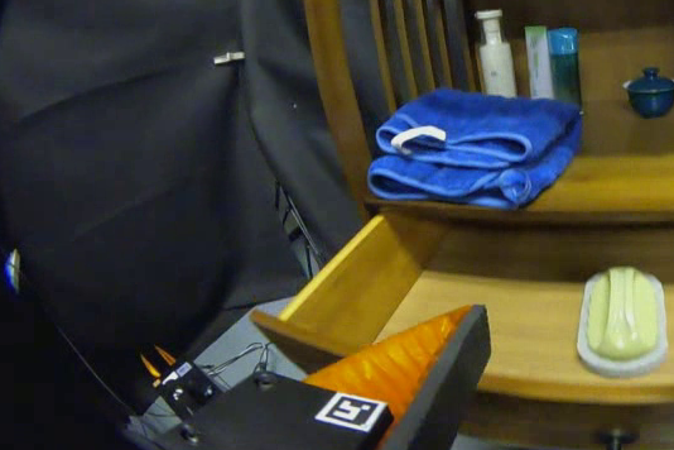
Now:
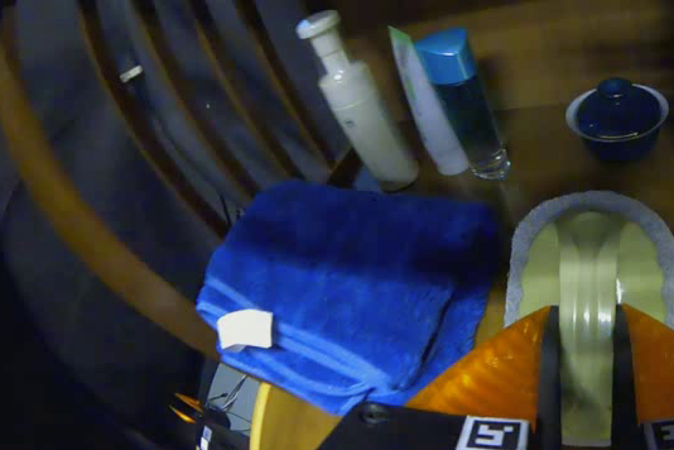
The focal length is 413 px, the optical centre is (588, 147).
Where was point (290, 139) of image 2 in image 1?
[441, 84]
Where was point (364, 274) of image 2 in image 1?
[512, 116]
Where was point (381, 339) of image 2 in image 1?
[526, 129]
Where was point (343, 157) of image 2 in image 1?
hidden
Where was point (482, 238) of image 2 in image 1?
[575, 121]
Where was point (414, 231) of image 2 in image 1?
[543, 105]
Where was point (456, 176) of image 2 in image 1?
hidden
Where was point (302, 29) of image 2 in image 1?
[479, 14]
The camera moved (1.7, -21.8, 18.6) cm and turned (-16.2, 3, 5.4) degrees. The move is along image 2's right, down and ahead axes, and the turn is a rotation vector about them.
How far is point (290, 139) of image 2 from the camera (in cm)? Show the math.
Match in image 1: (441, 84)
Lens distortion: too large to triangulate
Depth: about 30.0 cm
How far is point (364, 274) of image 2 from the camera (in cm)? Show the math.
Match in image 1: (512, 116)
Lens distortion: too large to triangulate
Depth: about 19.2 cm
